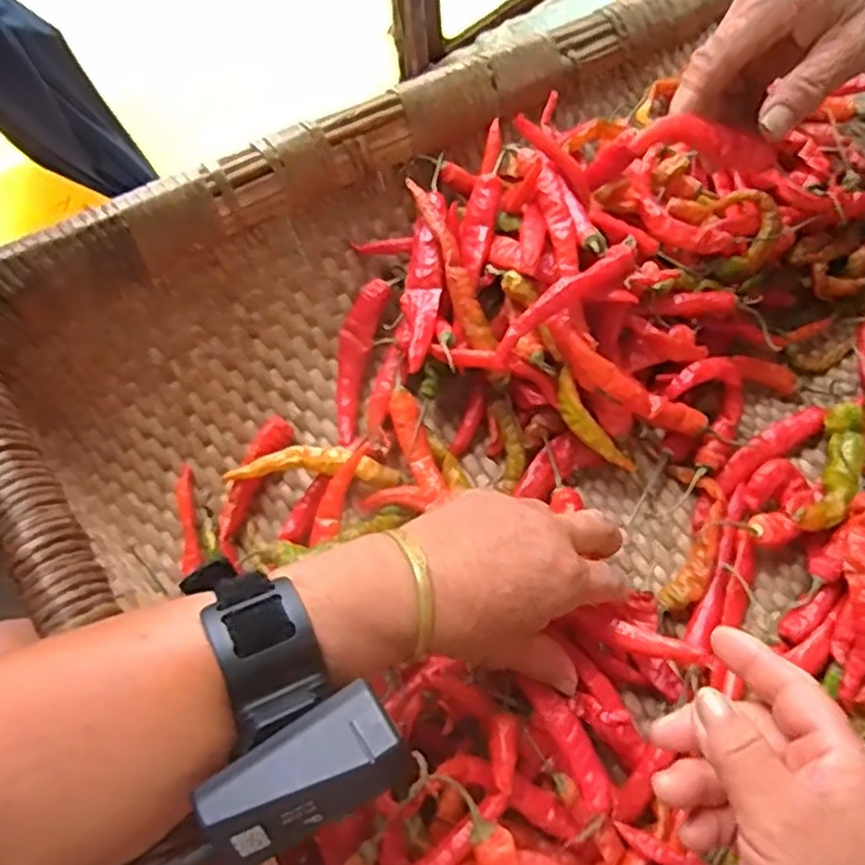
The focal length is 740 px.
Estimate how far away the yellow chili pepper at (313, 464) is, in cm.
42.5
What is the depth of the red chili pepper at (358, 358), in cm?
45.4
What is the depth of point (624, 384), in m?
0.385
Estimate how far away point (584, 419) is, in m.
0.402
